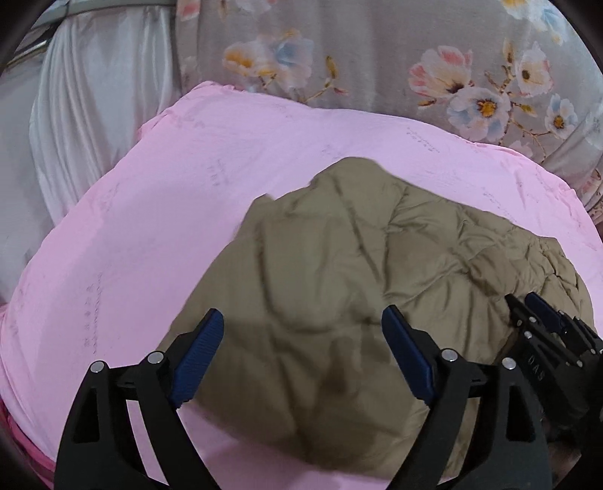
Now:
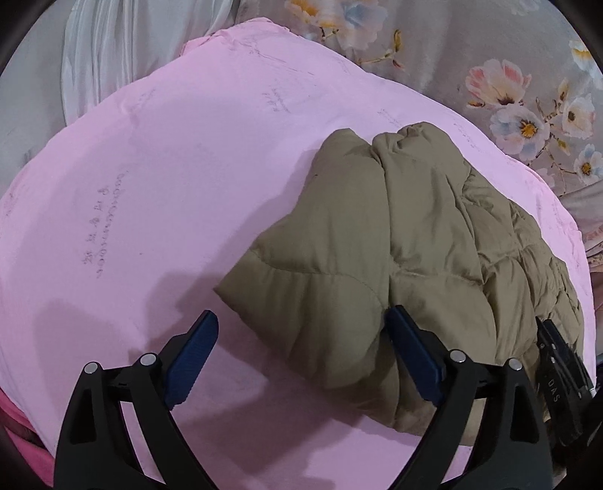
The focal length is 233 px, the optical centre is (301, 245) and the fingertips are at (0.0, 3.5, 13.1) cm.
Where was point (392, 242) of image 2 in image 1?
[273, 309]
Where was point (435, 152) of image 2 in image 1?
[341, 195]
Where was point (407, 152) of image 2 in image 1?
[300, 211]
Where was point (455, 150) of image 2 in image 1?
[382, 175]
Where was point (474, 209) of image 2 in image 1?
[397, 238]
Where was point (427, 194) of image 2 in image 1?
[314, 252]
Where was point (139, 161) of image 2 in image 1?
[112, 260]
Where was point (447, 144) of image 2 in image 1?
[370, 173]
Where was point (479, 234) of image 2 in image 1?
[392, 270]
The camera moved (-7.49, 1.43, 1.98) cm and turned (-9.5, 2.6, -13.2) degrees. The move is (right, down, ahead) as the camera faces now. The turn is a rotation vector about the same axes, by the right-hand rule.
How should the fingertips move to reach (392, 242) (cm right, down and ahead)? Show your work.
In image 1: (273, 309)
Lens distortion: small
Corrected for the turn = (273, 309) rotated by (9.5, -2.6, 13.2) degrees = (254, 261)
Parallax in x = 254 - 392 = -138 px
Pixels from centre = 254 - 301 = -47 px
Depth = (focal length * move right - pixels from centre * move ahead) / parallax = (233 * (-7.49) - (-47) * 1.98) / (-138) = (-1745.17 - (-93.06)) / (-138) = -1652.11 / (-138) = 12.0 cm
Right of the camera: about 5.0 cm
Down from the camera: about -0.1 cm
From the fingertips = (right, down, depth) - fingertips = (5.0, -0.1, 12.0) - (0.0, 3.5, 13.1) = (5.0, -3.6, -1.1) cm
Would the fingertips close on that exact spot? no
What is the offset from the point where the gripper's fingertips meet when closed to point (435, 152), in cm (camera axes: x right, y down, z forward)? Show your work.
In image 1: (341, 195)
Lens distortion: too large to triangulate
Depth: about 16.9 cm
Right of the camera: about 11.8 cm
Down from the camera: about -8.1 cm
From the fingertips = (right, down, depth) - fingertips = (11.8, -8.1, 16.9) - (0.0, 3.5, 13.1) = (11.8, -11.6, 3.8) cm
Would the fingertips close on that exact spot? no
